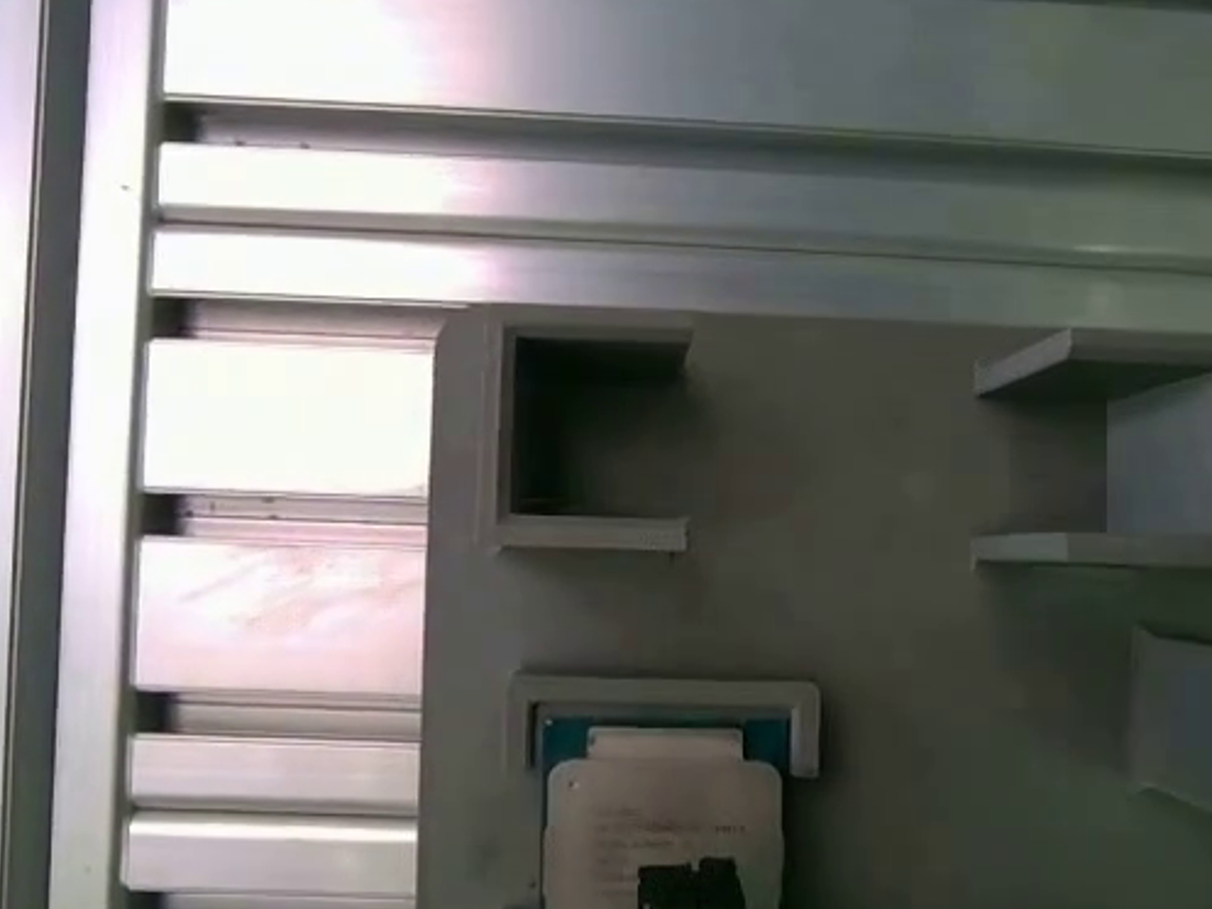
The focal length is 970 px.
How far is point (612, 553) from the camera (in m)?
0.191
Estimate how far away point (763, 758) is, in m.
0.180
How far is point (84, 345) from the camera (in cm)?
19.5
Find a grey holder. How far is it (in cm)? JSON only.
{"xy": [1179, 494], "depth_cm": 17.1}
